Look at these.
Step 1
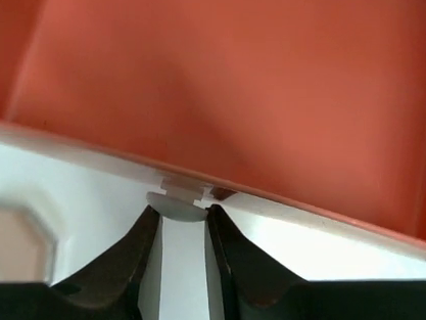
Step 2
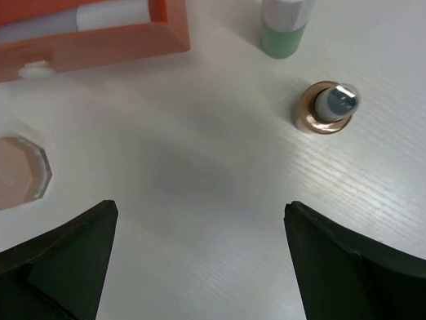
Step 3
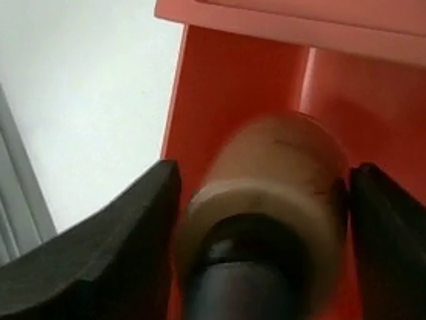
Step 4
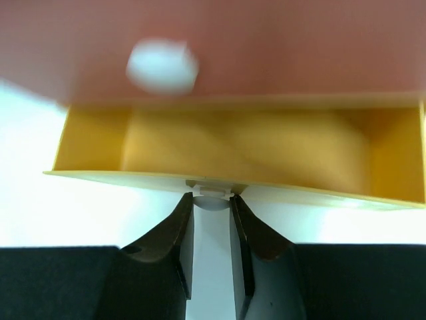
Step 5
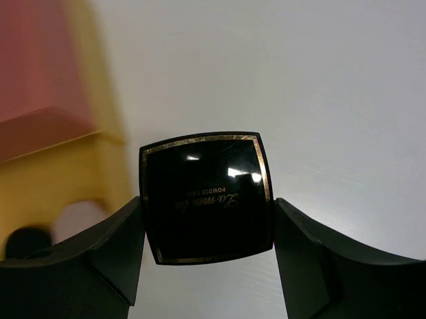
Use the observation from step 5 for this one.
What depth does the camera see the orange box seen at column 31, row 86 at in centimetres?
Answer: 20.5 centimetres
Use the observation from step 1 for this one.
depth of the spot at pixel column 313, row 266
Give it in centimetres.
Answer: 24.7 centimetres
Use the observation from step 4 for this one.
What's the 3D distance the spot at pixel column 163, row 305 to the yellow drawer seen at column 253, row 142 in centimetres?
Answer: 13.3 centimetres
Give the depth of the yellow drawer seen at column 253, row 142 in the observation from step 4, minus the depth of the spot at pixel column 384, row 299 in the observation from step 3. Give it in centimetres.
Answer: 7.3 centimetres
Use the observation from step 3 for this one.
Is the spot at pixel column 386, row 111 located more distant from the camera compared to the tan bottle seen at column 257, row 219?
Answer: Yes
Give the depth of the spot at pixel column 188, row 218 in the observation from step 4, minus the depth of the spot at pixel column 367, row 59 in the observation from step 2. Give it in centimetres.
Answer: -15.0 centimetres
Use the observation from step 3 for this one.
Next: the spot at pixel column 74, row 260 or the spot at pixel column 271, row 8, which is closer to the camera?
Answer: The spot at pixel column 74, row 260
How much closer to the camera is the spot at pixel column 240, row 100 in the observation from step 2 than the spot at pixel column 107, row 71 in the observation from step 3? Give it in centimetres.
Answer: 12.0 centimetres
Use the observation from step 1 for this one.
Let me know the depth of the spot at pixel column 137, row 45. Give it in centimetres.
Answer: 17.7 centimetres
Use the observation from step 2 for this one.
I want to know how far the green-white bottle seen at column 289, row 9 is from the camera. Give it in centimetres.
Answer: 16.5 centimetres
